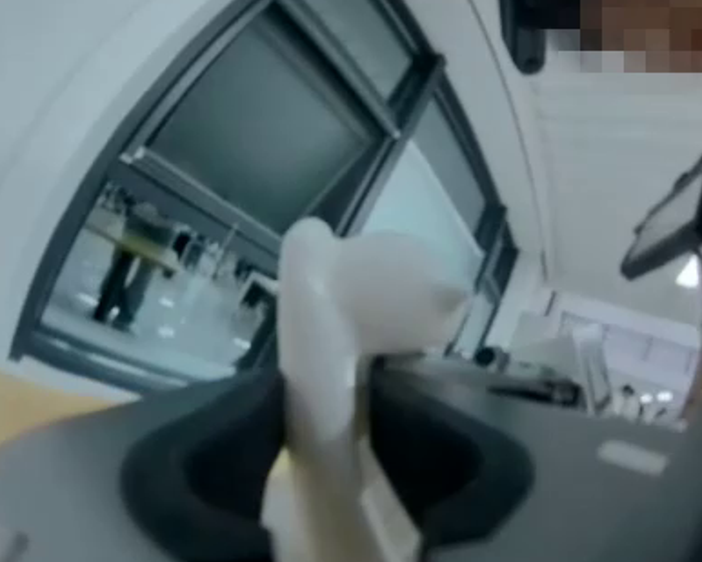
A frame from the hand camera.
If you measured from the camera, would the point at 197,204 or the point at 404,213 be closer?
the point at 197,204
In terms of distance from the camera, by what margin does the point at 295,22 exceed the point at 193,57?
0.184 meters
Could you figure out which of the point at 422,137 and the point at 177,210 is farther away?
the point at 422,137
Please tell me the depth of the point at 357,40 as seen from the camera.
1.117 meters
